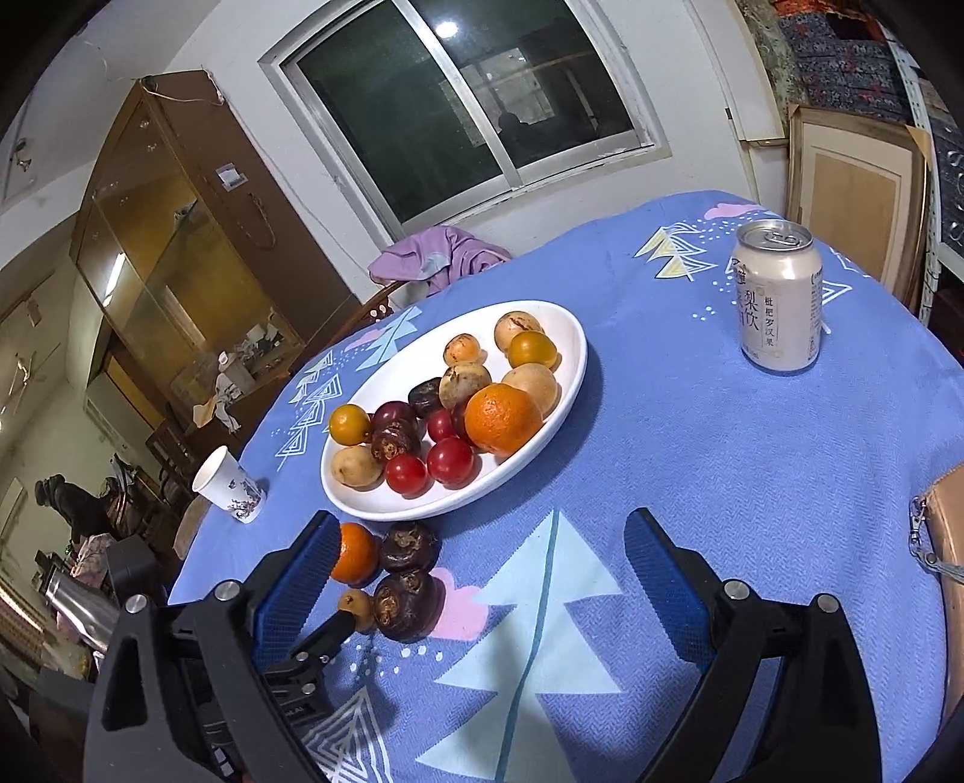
Which is the more faraway one, the plate at (420,362) or the orange at (503,417)? -> the plate
How far into the scene is the white can at (778,267), counting from the camera? Roughly is fine. -> approx. 15 cm
how wide the orange at (503,417) is? Roughly is fine. -> approx. 4 cm
How far apart, point to point, are the white can at (778,267) and the plate at (420,362)? Roughly is fine. -> approx. 35 cm
